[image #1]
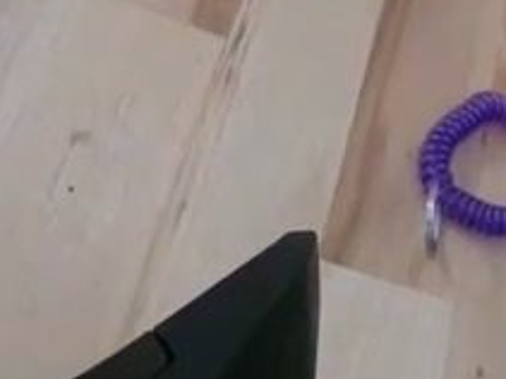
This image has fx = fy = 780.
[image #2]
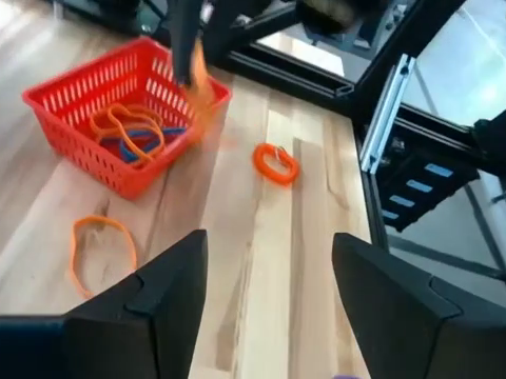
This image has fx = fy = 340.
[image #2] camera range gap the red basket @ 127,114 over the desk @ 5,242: 10.5 cm
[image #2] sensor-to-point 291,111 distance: 46.8 cm
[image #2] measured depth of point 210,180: 33.9 cm
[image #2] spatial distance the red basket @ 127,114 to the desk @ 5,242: 16.3 cm
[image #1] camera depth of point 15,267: 20.5 cm
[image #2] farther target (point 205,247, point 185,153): point 185,153
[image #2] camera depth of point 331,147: 45.1 cm
